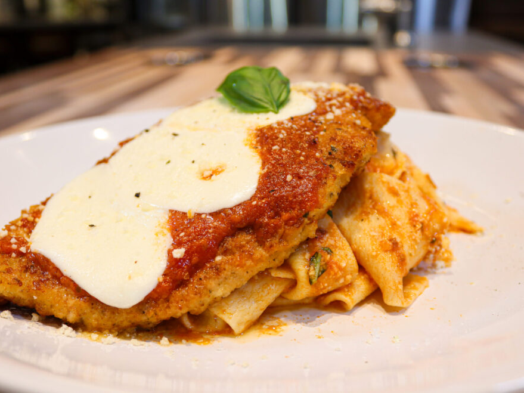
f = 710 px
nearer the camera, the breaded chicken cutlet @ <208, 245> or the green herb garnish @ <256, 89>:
The breaded chicken cutlet.
